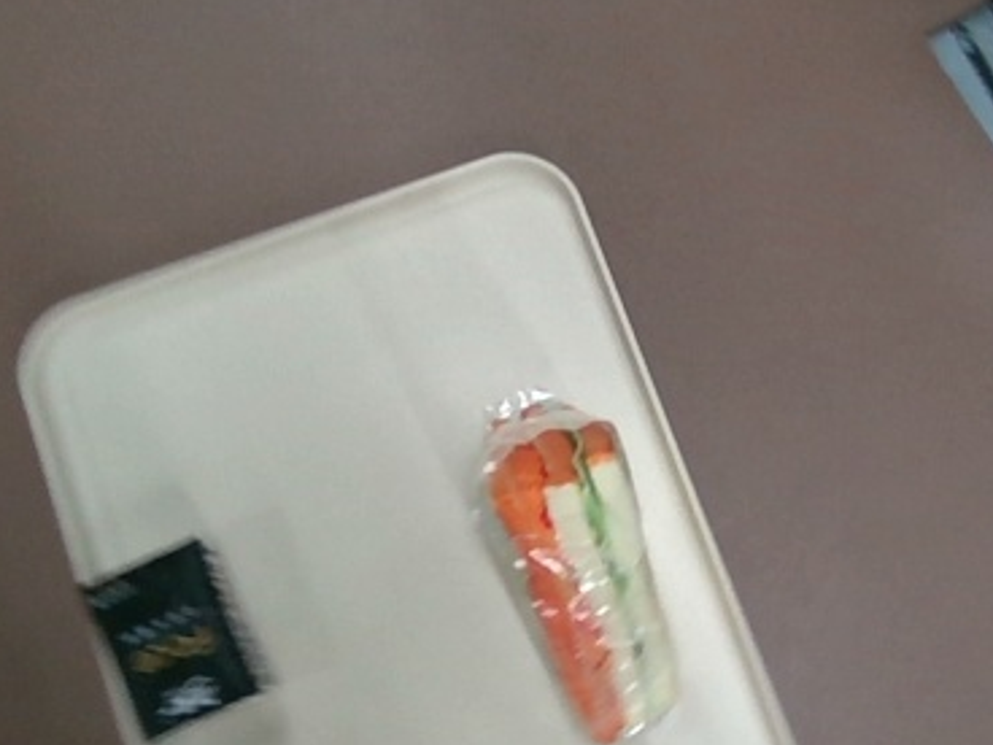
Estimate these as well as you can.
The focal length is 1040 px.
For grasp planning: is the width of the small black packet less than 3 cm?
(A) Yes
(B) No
B

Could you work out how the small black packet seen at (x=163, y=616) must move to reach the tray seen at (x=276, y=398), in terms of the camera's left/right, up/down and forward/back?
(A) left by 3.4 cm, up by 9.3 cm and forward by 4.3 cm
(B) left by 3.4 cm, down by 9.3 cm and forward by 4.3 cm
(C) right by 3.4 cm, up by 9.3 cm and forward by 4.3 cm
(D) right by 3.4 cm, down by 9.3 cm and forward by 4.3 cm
C

